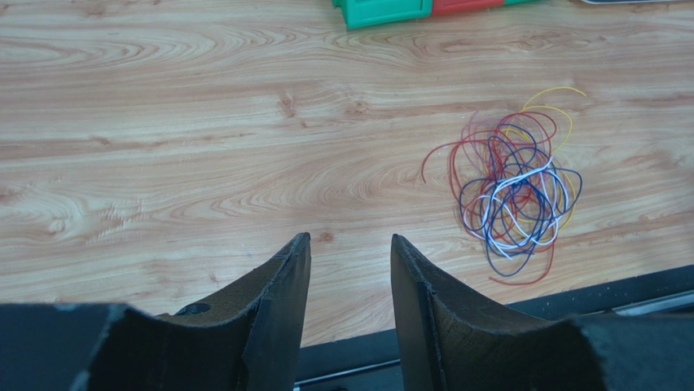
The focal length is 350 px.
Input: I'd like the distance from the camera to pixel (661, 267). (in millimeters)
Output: ~489 millimeters
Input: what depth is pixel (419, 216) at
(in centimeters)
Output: ~44.0 centimeters
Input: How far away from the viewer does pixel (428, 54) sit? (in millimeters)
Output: ~494 millimeters
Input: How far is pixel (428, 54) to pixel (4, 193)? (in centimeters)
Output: ~52.4 centimeters
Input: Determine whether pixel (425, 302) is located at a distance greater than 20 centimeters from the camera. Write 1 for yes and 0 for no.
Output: 0
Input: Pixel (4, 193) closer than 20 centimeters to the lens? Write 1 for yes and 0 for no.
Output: 0
